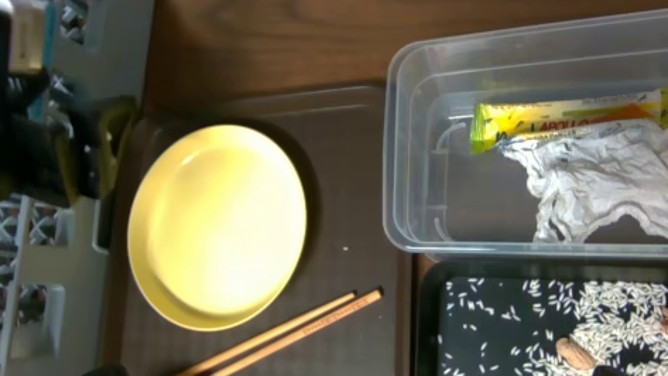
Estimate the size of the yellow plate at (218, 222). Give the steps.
Physical size ~ 18.4 cm
Edges: (217, 126), (217, 330)
Size in the image = 330 - 126 = 204 px
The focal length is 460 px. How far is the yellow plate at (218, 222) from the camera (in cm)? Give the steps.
Depth = focal length * physical size / size in the image = 460 * 18.4 / 204 = 41.5 cm
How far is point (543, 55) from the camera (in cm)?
28.7
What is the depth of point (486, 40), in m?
0.274
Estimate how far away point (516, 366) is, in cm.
33.3
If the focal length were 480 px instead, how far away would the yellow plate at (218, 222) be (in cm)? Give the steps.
Depth = focal length * physical size / size in the image = 480 * 18.4 / 204 = 43.3 cm
